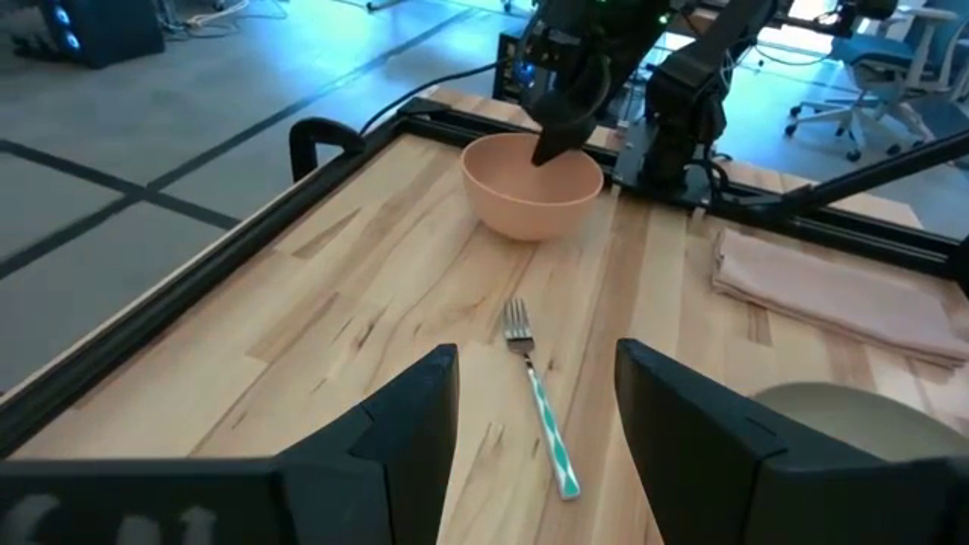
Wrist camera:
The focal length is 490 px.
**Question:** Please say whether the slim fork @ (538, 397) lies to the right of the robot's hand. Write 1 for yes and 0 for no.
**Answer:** 1

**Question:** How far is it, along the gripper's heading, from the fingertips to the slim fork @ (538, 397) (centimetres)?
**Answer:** 22.9cm.

